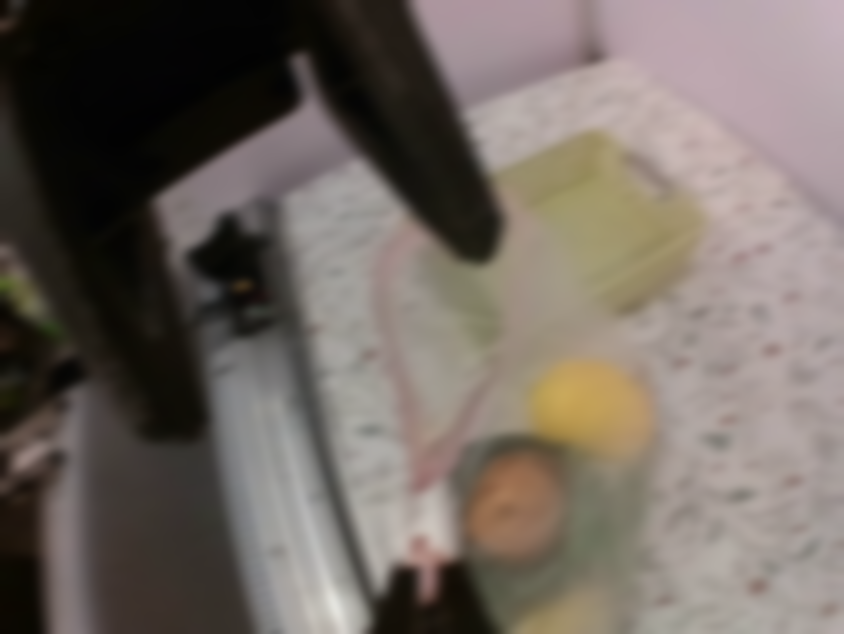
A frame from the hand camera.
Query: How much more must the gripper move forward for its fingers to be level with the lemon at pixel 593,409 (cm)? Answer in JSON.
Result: {"estimate_cm": 13}
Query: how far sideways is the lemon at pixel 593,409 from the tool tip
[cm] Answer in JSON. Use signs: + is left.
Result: {"left_cm": -10}
